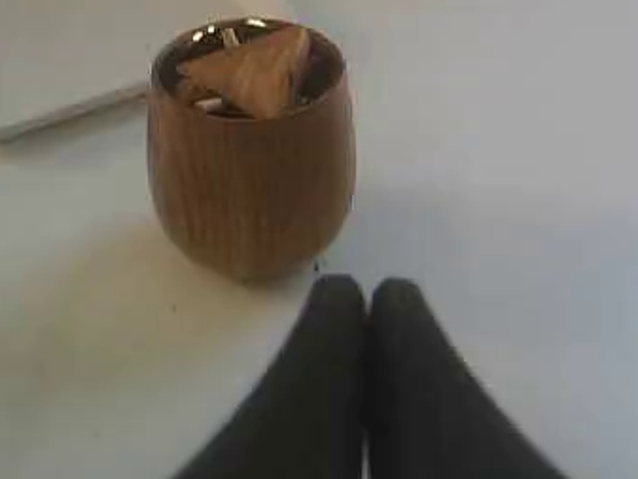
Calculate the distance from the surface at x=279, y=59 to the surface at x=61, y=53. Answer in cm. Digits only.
19.4
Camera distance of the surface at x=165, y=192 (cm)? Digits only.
32.6
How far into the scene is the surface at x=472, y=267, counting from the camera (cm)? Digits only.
36.7
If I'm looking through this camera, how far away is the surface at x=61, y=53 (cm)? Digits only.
46.8
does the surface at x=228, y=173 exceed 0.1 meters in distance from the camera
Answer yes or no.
yes
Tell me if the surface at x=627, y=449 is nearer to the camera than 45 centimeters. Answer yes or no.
yes
